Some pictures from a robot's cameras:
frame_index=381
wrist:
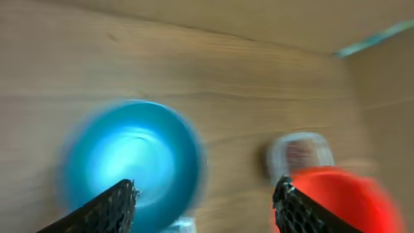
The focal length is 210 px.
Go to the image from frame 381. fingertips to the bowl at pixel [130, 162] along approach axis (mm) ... 175
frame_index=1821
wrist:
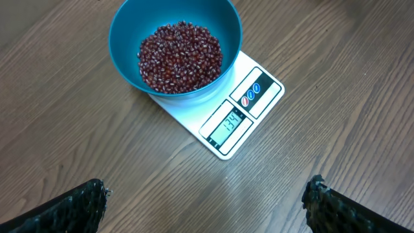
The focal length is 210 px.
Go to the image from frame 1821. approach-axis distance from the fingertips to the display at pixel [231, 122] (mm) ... 209
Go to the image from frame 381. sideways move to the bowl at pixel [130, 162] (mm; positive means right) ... -114
